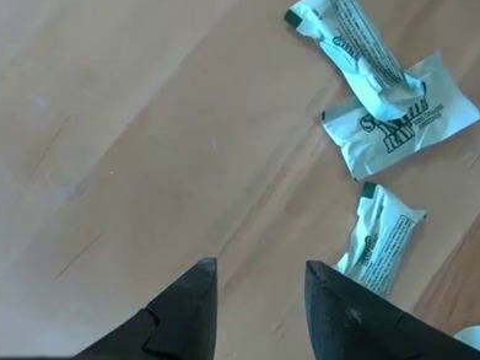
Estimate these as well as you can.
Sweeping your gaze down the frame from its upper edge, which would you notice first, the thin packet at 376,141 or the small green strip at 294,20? The small green strip
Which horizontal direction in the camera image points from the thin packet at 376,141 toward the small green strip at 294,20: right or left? Left
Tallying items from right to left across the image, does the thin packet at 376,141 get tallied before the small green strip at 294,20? Yes
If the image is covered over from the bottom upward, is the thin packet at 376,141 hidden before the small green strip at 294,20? Yes
